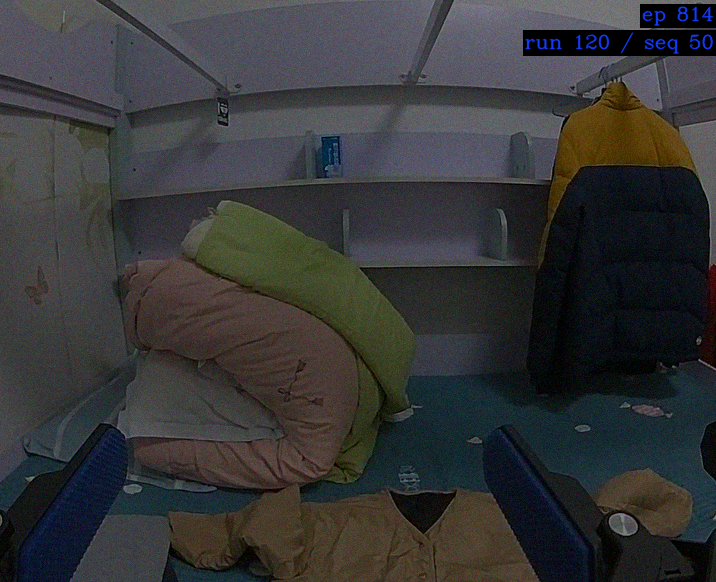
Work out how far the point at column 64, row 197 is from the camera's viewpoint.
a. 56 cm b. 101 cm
b

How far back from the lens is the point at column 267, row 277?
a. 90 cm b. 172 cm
a

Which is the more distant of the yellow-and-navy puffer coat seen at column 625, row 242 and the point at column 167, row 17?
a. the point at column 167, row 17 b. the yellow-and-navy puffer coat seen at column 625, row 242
a

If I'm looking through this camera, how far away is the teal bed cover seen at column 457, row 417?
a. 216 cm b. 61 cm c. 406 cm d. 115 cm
d

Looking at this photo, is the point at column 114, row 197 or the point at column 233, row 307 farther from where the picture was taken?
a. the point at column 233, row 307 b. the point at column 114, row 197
b

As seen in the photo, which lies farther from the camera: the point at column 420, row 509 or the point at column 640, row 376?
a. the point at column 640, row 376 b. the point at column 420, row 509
a

